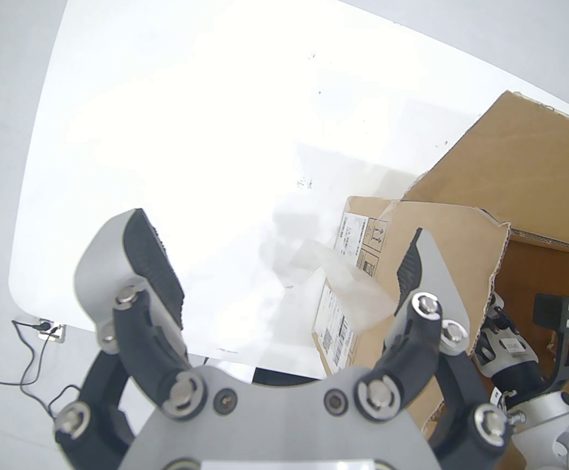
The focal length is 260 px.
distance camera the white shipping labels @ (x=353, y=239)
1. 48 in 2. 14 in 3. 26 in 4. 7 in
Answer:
2. 14 in
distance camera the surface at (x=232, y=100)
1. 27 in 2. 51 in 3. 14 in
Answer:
3. 14 in
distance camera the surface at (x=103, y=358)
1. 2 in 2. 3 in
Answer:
2. 3 in
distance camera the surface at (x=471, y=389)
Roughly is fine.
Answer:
3 in
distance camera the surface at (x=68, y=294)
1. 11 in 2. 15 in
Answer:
2. 15 in
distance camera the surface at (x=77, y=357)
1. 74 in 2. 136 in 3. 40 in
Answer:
3. 40 in
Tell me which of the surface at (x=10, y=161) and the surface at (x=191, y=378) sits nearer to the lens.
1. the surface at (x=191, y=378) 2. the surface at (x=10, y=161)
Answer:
1. the surface at (x=191, y=378)
